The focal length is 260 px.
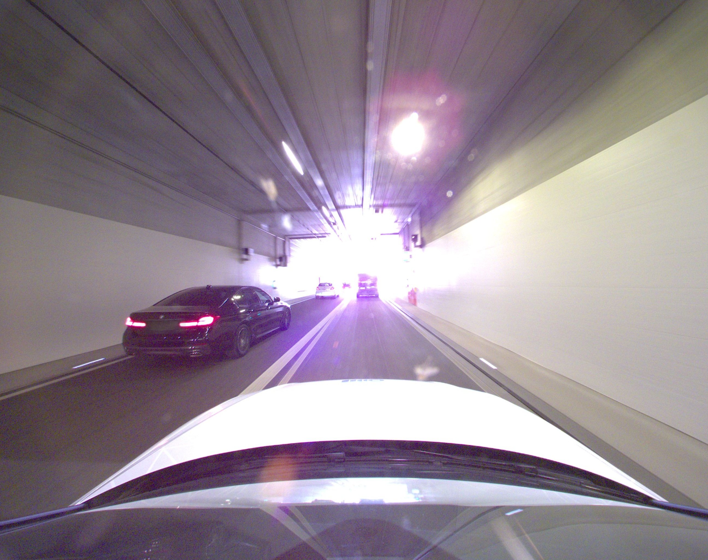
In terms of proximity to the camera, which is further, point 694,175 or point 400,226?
point 400,226

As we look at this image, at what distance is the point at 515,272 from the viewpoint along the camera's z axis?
16.9 feet

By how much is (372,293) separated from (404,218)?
879cm

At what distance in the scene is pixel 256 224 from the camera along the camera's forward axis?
49.3ft

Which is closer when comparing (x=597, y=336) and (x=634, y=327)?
(x=634, y=327)

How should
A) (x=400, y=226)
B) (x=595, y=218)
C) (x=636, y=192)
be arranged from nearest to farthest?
(x=636, y=192), (x=595, y=218), (x=400, y=226)

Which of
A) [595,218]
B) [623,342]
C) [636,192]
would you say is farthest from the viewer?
[595,218]

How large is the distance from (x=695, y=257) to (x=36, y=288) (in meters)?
9.43

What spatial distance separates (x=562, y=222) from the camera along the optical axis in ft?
12.9

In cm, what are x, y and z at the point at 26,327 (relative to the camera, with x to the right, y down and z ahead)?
(-602, 88, 479)

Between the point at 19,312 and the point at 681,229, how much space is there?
30.7ft

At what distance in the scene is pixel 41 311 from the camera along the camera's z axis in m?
5.03

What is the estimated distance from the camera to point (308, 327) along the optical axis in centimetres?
862

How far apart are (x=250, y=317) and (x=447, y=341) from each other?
4580 mm

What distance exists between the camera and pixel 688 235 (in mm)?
2416

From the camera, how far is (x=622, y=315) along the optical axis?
305 centimetres

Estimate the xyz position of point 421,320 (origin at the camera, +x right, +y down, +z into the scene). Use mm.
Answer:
(2237, 1476, 9453)

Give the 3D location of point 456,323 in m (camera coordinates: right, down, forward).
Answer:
(3.12, 1.41, 8.46)

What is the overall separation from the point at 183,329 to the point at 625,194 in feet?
19.6

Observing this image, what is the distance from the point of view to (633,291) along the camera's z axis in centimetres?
293

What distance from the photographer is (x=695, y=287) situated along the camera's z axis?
93.9 inches

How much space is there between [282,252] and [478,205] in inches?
615

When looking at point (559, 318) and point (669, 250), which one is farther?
point (559, 318)
